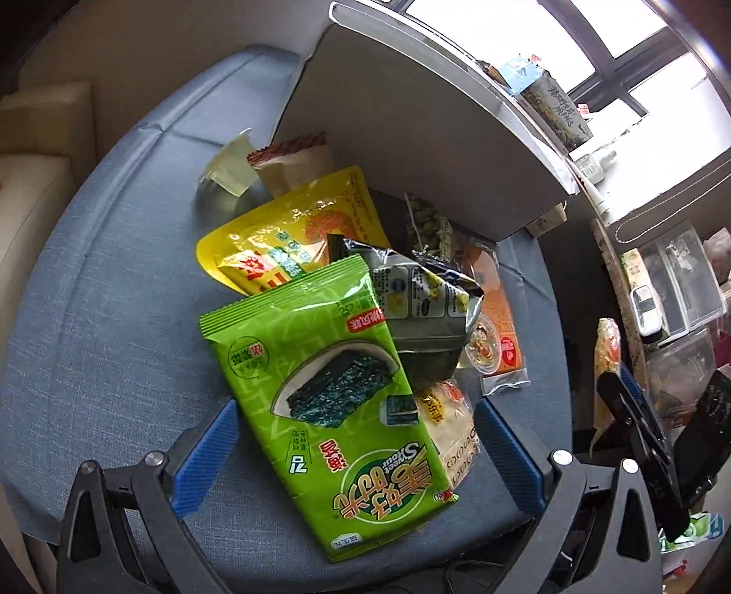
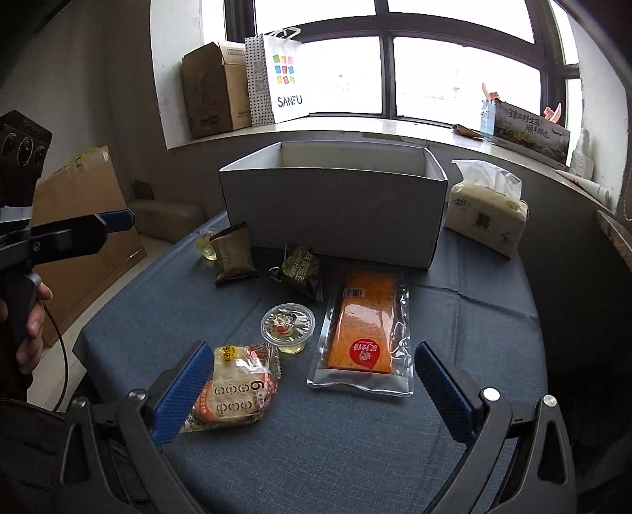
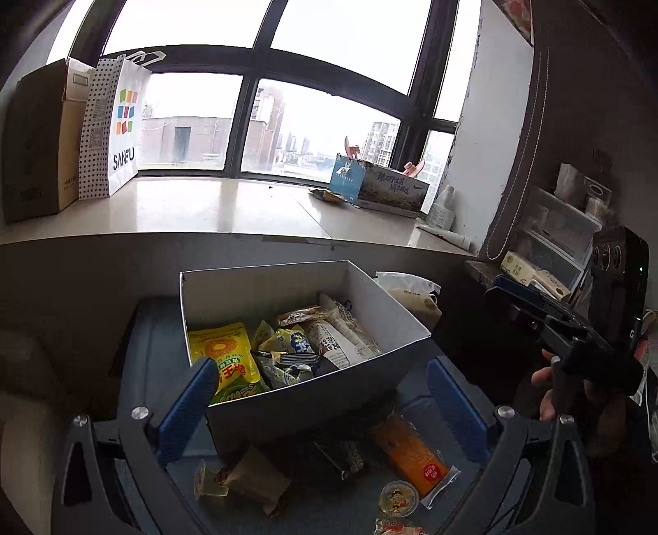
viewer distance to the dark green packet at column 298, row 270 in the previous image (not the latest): 26.2 centimeters.
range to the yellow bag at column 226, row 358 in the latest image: 28.1 centimeters.
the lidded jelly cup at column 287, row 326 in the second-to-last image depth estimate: 20.5 centimeters.
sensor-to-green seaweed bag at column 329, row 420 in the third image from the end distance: 11.2 centimeters.
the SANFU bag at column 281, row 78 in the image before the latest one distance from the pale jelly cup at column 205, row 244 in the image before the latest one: 84.0 centimeters.
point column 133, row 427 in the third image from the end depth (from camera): 9.4 centimeters.
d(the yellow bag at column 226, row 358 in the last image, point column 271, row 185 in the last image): 71.4 centimeters.
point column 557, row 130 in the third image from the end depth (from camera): 57.5 centimeters.
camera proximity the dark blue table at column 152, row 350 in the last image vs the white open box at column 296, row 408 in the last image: The white open box.
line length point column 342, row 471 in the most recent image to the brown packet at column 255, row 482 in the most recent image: 9.4 centimeters.
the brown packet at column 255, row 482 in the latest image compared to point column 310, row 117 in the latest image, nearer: The brown packet at column 255, row 482 in the latest image.
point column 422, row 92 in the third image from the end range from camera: 13.9 centimeters.
